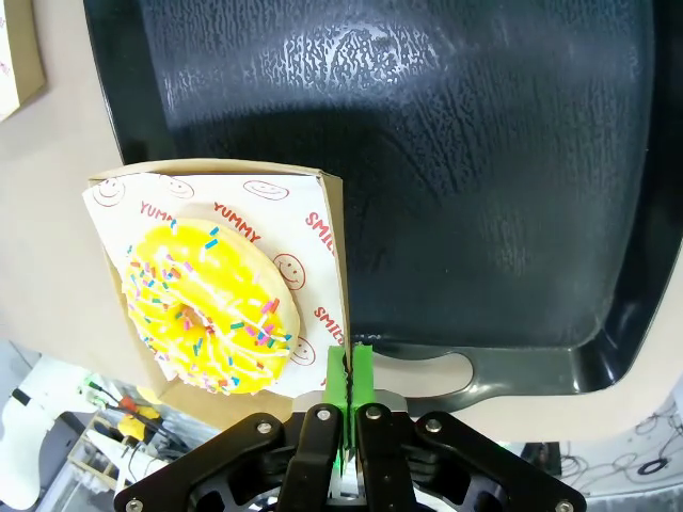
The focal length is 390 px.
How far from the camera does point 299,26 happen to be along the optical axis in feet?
0.49

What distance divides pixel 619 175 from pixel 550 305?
0.09 metres

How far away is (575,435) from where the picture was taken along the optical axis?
0.887 feet

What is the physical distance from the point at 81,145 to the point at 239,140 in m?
0.13

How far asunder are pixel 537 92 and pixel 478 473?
0.15 metres

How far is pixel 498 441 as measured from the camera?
28.5 cm

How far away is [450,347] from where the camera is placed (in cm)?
23.8

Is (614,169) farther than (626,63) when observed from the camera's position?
Yes

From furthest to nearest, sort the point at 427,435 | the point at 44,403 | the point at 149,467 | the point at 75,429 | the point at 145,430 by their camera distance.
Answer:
the point at 75,429 → the point at 149,467 → the point at 145,430 → the point at 44,403 → the point at 427,435

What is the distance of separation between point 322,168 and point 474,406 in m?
0.21

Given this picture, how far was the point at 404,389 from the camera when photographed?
248 millimetres

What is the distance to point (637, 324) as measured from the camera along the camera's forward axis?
0.564 ft

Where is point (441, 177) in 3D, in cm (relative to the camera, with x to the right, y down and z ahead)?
(4.5, -4.1, 17.7)

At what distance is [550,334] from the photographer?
0.21m

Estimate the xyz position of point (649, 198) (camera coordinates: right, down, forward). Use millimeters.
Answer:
(149, -33, 148)

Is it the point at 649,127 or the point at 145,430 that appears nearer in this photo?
the point at 649,127

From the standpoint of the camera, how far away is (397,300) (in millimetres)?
225
